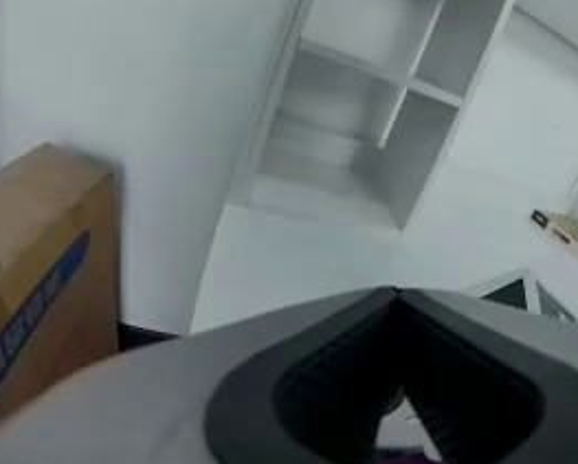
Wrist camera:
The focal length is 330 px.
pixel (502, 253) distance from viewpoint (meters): 0.593
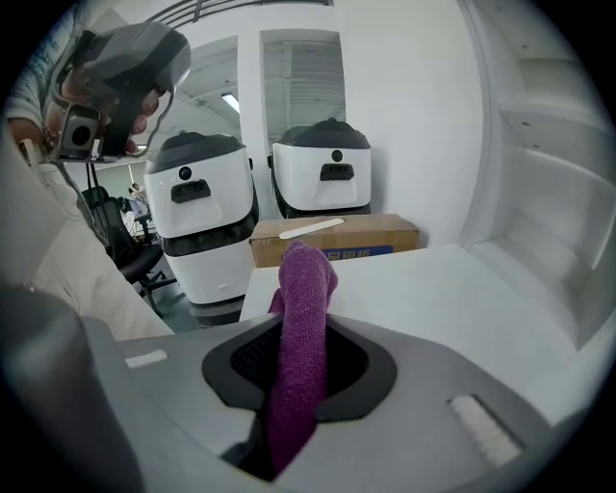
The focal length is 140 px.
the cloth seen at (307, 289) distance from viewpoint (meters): 0.084
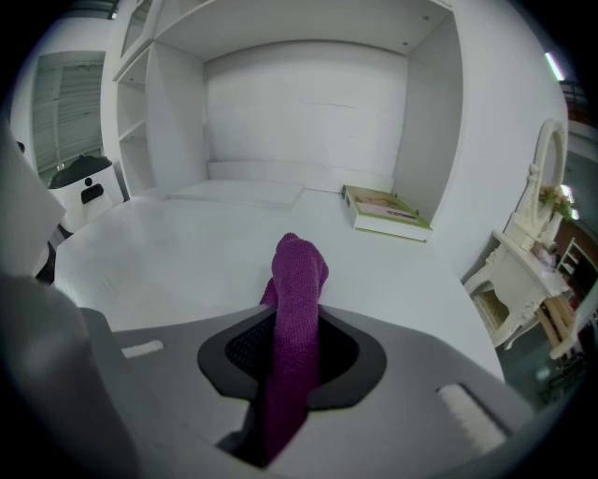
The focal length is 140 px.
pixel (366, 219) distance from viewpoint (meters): 0.236
